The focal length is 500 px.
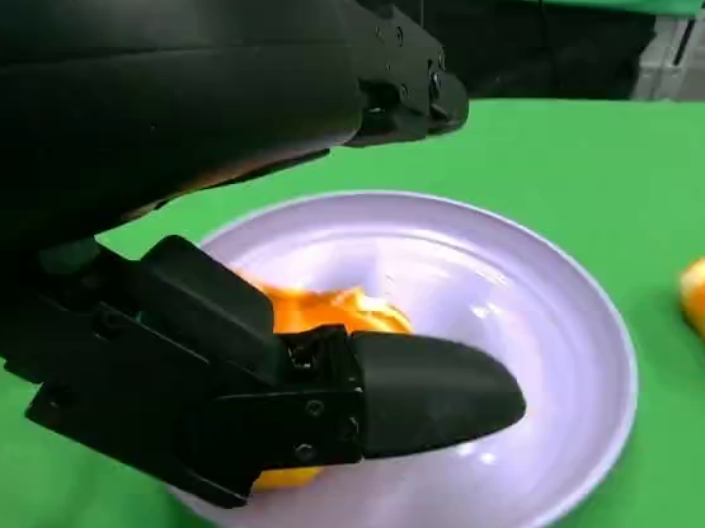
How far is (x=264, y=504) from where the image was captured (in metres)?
0.154

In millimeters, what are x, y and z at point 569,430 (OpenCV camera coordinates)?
(79, 61, 177)

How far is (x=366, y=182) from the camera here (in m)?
0.362

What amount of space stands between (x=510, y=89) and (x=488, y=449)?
798mm

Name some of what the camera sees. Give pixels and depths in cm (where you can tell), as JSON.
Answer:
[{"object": "plate", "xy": [555, 361], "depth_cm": 20.8}, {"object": "bread", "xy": [320, 312]}]

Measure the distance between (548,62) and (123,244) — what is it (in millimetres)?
772

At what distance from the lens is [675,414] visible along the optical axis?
0.189m

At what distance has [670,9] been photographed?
30.45 inches

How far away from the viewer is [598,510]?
159 millimetres

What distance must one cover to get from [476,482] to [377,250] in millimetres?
140

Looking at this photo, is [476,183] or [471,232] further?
[476,183]

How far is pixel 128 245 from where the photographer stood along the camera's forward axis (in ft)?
0.979

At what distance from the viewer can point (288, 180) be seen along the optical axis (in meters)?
0.366

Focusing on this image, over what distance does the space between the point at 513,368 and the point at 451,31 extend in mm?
725

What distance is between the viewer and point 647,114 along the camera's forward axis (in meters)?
0.483

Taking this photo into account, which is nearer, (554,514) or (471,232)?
(554,514)

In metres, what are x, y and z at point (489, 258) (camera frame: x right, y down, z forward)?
(0.072, -0.003, 0.262)

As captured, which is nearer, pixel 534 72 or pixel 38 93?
pixel 38 93
